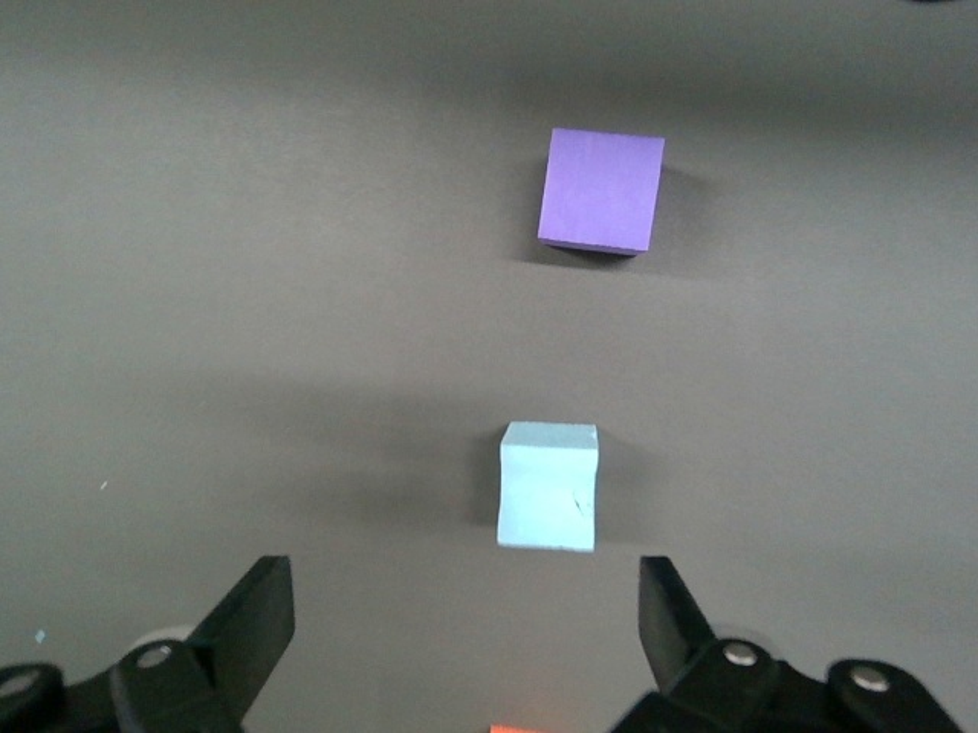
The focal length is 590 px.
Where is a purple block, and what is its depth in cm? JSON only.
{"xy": [602, 174], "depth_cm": 31.3}
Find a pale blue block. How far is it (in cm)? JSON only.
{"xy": [547, 458], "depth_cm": 34.4}
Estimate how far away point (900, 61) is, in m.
0.339
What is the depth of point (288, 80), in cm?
39.1
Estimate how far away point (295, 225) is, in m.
0.404
